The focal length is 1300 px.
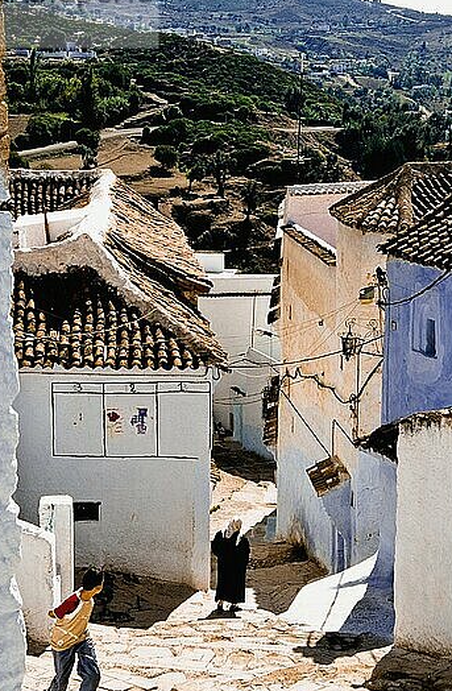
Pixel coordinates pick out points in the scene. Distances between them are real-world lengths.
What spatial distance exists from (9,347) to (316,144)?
153ft

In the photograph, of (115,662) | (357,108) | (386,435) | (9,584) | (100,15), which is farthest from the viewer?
(357,108)

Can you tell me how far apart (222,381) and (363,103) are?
116 ft

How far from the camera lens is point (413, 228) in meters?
15.3

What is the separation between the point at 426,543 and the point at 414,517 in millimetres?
234

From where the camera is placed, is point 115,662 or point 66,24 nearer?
point 115,662

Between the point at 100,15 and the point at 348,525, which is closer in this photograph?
the point at 348,525

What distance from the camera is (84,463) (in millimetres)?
15091

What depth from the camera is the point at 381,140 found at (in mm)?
48416

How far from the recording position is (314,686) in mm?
9173

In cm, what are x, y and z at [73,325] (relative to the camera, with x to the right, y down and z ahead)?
(-181, -24, 1538)

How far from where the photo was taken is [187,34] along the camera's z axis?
6219cm

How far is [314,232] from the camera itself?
23.4 metres

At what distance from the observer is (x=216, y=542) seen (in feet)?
47.1

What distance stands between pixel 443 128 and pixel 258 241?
12.3 metres

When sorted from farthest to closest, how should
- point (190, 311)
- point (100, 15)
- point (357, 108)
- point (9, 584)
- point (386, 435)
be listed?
point (357, 108) > point (100, 15) > point (190, 311) > point (386, 435) > point (9, 584)

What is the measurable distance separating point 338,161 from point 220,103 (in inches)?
340

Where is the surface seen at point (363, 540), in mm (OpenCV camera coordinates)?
(1796, 2547, 17055)

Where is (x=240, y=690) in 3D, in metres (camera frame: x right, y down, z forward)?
(0.10, 2.44, 9.21)

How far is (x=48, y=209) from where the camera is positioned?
25.2 m

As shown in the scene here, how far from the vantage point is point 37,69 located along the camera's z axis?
48160mm

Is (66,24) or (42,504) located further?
(66,24)

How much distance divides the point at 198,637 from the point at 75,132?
37690 millimetres
